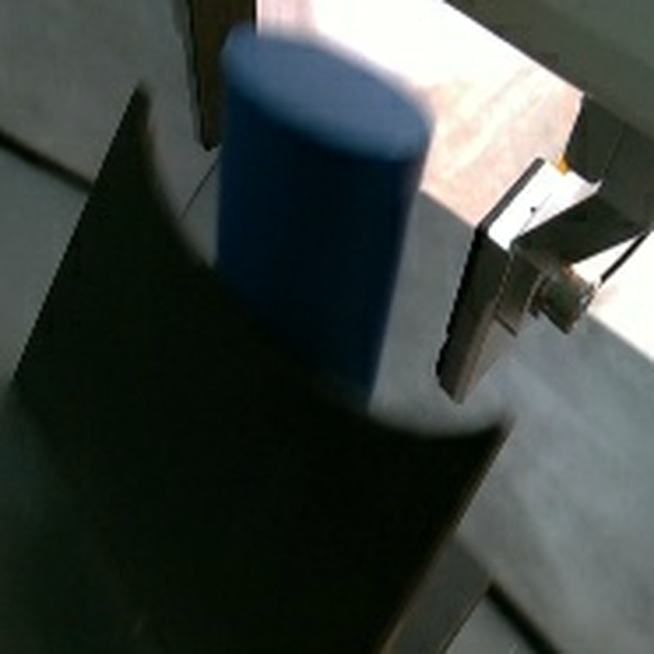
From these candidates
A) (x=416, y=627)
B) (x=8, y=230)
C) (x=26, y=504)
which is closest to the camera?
(x=26, y=504)

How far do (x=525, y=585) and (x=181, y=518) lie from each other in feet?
0.780

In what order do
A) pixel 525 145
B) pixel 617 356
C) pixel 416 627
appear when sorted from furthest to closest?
pixel 525 145, pixel 617 356, pixel 416 627

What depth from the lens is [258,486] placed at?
4.50 inches

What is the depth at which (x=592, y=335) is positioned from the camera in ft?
1.355

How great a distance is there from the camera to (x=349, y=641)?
102 millimetres

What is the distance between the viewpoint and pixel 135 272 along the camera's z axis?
14.0cm

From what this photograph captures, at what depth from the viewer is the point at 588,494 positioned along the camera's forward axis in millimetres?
335

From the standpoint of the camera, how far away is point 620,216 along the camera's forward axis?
0.090 metres

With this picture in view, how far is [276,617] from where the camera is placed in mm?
109

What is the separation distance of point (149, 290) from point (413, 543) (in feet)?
0.263

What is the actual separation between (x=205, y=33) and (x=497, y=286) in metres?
0.079

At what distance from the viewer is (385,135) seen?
0.105m

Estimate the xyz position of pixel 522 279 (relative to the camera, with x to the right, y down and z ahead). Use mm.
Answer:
(36, -7, 104)

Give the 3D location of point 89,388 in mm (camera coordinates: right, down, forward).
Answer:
(-63, 12, 143)

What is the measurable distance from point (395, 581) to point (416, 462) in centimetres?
1.7

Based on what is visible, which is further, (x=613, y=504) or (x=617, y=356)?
(x=617, y=356)

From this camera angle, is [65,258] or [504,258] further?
[65,258]

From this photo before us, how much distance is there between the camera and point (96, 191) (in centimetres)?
15.2

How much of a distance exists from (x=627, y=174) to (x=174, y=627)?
11.0 cm

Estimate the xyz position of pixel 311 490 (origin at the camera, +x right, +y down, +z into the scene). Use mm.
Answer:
(-3, 24, 108)

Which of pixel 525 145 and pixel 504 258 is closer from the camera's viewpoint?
pixel 504 258

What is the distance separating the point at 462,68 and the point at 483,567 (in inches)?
19.26
